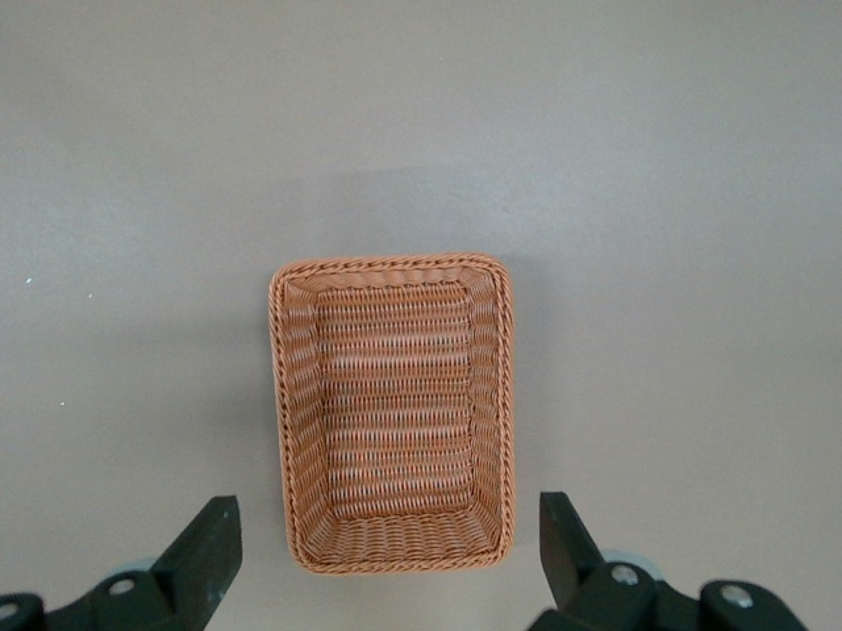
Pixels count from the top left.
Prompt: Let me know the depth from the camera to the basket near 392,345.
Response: Somewhere near 22.4 inches.

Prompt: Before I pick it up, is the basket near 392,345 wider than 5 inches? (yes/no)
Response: Yes.

